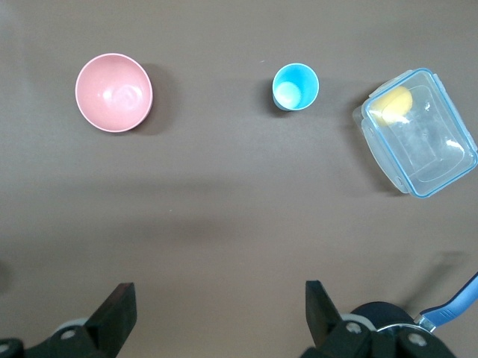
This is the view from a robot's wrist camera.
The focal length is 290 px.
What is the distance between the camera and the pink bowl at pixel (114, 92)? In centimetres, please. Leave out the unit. 54.7
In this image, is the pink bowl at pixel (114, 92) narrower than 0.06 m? no
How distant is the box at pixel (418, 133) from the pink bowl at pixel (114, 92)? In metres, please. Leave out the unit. 0.563
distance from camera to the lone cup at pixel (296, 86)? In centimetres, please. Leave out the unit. 54.8
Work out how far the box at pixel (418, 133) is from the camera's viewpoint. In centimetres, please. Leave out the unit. 50.7
